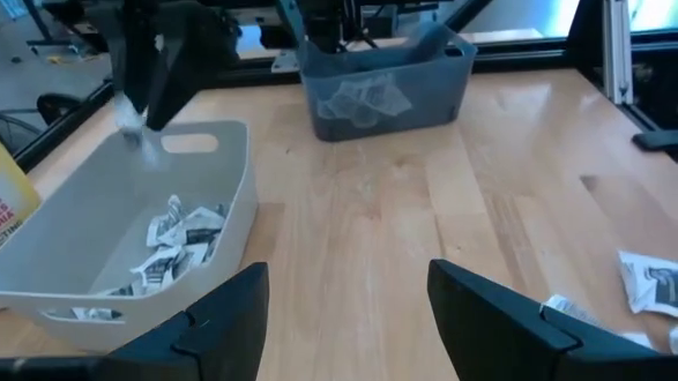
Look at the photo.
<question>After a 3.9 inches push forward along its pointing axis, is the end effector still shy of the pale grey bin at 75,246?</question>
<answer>Yes</answer>
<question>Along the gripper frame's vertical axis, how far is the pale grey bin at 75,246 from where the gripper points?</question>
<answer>Down: 3.0 inches</answer>
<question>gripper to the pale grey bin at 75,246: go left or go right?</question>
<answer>Left</answer>
